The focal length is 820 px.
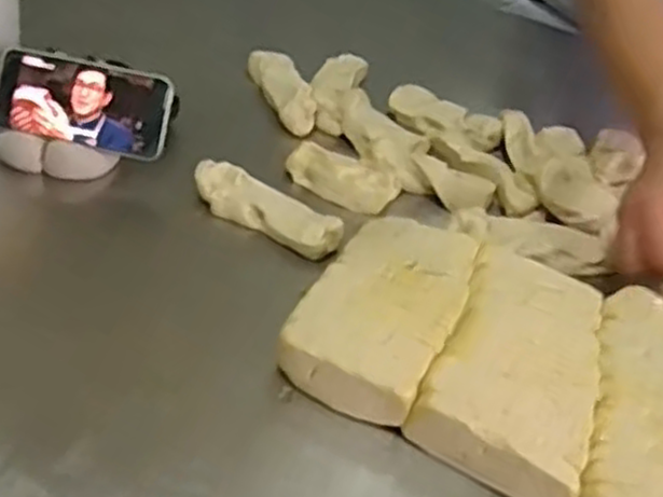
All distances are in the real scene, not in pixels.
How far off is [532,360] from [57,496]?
1.033 feet

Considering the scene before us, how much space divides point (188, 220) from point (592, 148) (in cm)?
41.8

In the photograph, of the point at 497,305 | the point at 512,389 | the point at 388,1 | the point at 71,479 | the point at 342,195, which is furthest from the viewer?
the point at 388,1

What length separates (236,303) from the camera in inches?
24.84

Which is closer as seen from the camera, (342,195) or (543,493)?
(543,493)

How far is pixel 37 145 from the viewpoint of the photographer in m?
0.702

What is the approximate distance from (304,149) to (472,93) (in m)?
0.462

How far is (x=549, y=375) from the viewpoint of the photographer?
0.550m

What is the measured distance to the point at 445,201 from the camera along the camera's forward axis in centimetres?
76.1

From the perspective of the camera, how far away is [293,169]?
757 millimetres

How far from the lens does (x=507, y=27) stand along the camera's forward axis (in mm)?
1227

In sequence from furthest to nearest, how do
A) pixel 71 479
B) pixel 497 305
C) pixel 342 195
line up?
1. pixel 342 195
2. pixel 497 305
3. pixel 71 479

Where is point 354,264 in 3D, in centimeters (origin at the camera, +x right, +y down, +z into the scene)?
(1.7, 1.2, 62.2)

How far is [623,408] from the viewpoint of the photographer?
54.1 centimetres

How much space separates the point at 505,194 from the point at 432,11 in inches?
23.30

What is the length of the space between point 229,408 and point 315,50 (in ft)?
2.070

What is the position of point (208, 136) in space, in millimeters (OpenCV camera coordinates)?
(-121, -111, 798)

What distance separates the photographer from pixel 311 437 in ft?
1.751

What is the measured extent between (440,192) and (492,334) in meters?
0.222

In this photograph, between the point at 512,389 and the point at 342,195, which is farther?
the point at 342,195

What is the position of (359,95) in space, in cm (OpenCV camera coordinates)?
(2.8, -15.7, 83.5)

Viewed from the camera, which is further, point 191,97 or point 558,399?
point 191,97

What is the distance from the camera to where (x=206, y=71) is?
0.879 metres
